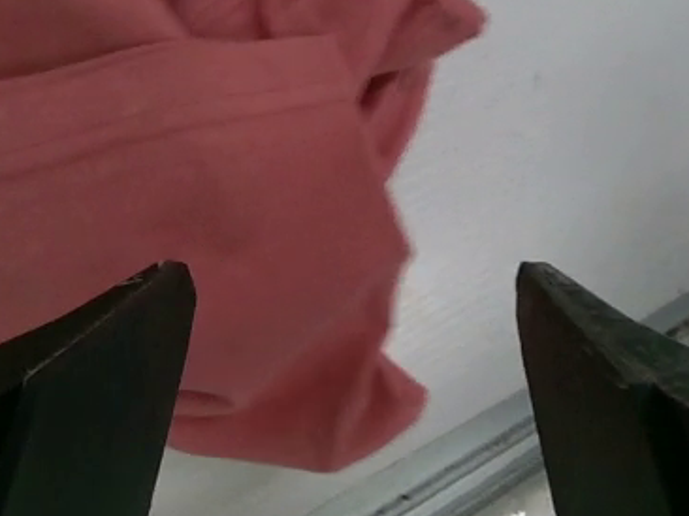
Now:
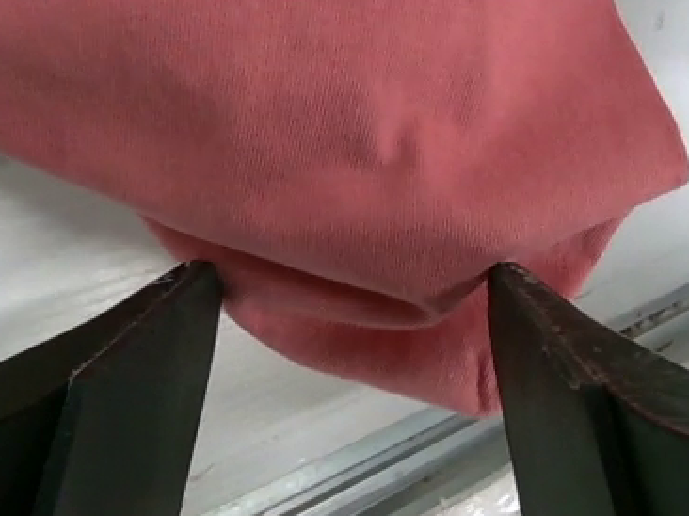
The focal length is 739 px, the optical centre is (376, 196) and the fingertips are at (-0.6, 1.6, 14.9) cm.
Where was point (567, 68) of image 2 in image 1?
[315, 179]
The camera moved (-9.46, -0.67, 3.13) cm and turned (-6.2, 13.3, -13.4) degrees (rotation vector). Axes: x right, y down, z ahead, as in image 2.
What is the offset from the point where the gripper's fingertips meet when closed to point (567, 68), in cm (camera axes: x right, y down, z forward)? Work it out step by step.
Match in image 1: (315, 179)
Lens distortion: small
Without the rotation = (315, 179) rotated by (6.2, -13.3, 13.4) degrees = (151, 61)
Parallax in x = 151 - 567 = -416 px
Pixels from centre = 151 - 376 = -225 px
Depth = (focal length * move right - pixels from centre * move ahead) / parallax = (739 * (-9.46) - (-225) * 3.13) / (-416) = (-6990.94 - (-704.25)) / (-416) = -6286.69 / (-416) = 15.1 cm
Right of the camera = (x - centre x) * depth / focal length = (567 - 376) * 15.1 / 739 = 3.9 cm
Down from the camera = (y - centre y) * depth / focal length = (68 - 196) * 15.1 / 739 = -2.6 cm
From the fingertips = (right, down, depth) - fingertips = (3.9, -2.6, 15.1) - (-0.6, 1.6, 14.9) = (4.5, -4.2, 0.2) cm
Between the fingers? no
